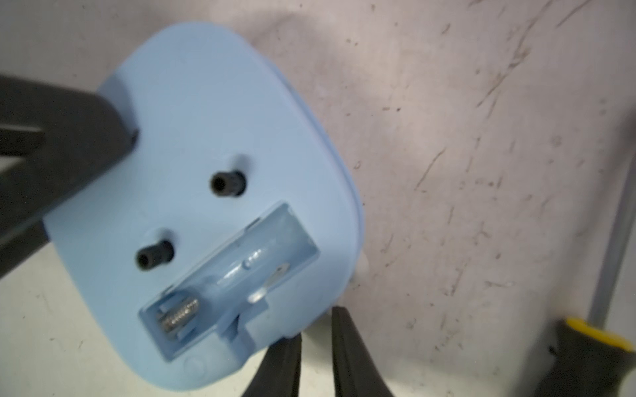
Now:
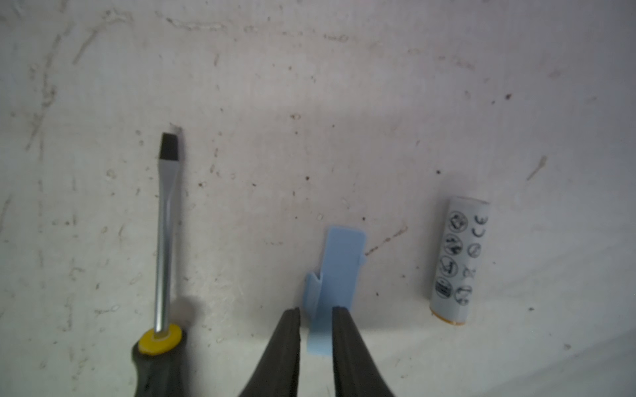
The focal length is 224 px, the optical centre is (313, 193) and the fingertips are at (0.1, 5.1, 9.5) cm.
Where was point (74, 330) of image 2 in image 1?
[456, 297]
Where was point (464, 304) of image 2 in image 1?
out of view
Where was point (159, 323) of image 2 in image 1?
[586, 313]
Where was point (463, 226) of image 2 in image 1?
out of view
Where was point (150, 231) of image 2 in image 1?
[578, 207]
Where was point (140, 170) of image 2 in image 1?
[591, 140]
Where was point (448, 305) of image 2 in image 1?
out of view
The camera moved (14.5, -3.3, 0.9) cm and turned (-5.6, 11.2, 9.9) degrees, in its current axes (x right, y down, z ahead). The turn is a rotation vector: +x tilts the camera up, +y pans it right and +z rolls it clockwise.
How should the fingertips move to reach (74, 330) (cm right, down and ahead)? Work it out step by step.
In image 1: (456, 297)
Lens distortion: small
Corrected for the turn = (456, 297) rotated by (5.6, -11.2, -9.9) degrees = (409, 244)
Parallax in x = 409 - 74 = 335 px
Pixels from centre = 409 - 313 = 96 px
Depth = (focal length * move right - pixels from centre * move ahead) / parallax = (224 * 14.5 - 96 * 0.9) / 335 = (3248 - 86.4) / 335 = 3161.6 / 335 = 9.4 cm
Right of the camera ≈ -10.1 cm
Down from the camera ≈ 5.4 cm
From the fingertips = (right, down, depth) - fingertips = (-10.1, 5.4, 9.4) - (0.1, 5.1, 9.5) = (-10.2, 0.3, -0.1) cm
If I closed now, would that point be between the fingertips? no
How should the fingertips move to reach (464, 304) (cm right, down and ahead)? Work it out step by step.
In image 1: out of view, so can't triangulate
Depth by eye ≈ 9.0 cm
Right of the camera ≈ 6.1 cm
Down from the camera ≈ 4.2 cm
From the fingertips = (right, down, depth) - fingertips = (6.1, 4.2, 9.0) - (0.1, 5.1, 9.5) = (6.0, -0.9, -0.5) cm
If I closed now, would that point be between the fingertips? no
